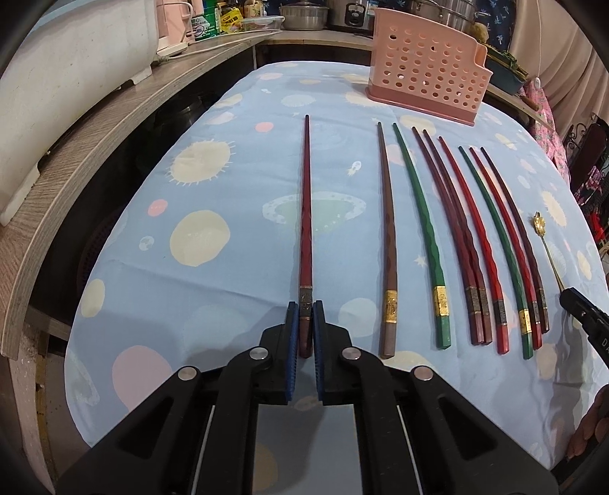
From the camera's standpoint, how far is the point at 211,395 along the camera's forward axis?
0.058 metres

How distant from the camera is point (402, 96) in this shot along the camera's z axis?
264mm

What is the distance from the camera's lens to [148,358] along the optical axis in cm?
10.9

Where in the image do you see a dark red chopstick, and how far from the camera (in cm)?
[305, 227], 15.7 cm

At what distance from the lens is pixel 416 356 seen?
11.4cm

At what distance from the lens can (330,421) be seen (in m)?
0.097

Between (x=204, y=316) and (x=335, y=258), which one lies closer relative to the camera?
(x=204, y=316)

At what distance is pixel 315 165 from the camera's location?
19.3 centimetres

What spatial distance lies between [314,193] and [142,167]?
52.7 centimetres

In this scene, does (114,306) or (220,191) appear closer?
(114,306)

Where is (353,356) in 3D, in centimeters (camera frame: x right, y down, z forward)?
(1.6, 3.7, 7.1)

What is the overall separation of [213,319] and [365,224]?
0.388 ft

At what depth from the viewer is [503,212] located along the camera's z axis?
0.168 metres

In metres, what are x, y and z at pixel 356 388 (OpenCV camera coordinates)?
(0.016, 0.043, 0.061)

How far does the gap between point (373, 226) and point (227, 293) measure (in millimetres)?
107

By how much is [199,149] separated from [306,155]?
115 mm

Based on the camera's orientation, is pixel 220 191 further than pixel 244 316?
Yes

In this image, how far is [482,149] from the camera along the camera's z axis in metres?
0.226
